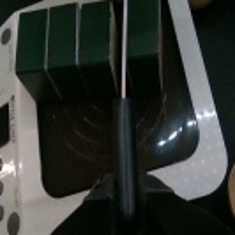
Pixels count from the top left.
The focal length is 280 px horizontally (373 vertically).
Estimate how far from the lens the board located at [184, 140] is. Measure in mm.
about 212 mm
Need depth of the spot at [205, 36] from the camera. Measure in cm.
about 25.2 cm
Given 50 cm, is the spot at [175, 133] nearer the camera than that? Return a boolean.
true
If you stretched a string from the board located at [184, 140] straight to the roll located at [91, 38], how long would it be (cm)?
about 9.0 cm
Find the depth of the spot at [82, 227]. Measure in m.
about 0.091 m
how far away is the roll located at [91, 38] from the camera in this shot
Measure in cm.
about 20.7 cm
